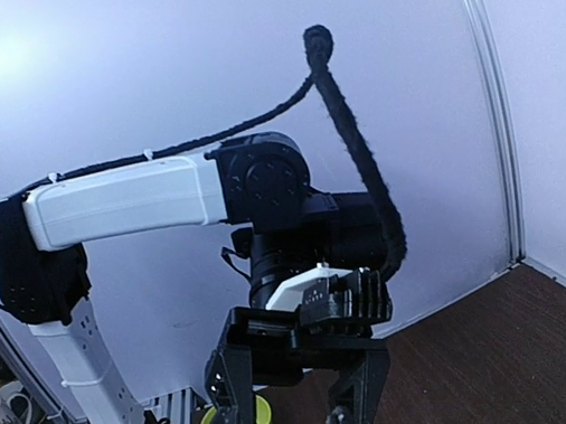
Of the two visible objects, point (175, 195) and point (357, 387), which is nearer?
point (357, 387)

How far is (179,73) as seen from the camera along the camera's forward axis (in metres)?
0.512

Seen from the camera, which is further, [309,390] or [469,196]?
[469,196]

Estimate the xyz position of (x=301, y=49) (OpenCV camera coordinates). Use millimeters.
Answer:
(28, -243, 534)

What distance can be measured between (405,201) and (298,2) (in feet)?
1.220

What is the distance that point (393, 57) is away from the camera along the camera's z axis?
56.3cm

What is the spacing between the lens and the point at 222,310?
63.3 cm

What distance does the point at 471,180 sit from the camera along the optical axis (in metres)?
0.650

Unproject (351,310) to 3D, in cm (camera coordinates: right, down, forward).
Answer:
(3.2, 4.5, 16.9)

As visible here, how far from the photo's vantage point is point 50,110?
0.486 meters

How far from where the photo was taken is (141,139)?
1.729ft

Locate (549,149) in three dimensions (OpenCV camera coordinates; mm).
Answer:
(459, -110, 537)

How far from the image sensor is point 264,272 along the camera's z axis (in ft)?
0.924

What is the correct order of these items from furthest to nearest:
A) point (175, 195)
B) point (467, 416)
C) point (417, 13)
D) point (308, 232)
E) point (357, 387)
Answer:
point (417, 13) > point (467, 416) > point (308, 232) > point (175, 195) > point (357, 387)

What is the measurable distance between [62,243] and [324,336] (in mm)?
225

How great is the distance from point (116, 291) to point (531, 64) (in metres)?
0.791

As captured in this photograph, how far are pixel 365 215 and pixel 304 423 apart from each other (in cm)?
38.3

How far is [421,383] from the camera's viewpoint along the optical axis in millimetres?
507

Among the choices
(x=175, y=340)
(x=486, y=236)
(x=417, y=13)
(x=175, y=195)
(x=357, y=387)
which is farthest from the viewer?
(x=486, y=236)

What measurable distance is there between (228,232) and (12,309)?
357 millimetres

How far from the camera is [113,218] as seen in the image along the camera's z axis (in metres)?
0.279

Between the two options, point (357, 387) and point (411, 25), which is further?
point (411, 25)

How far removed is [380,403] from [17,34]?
78.8 cm
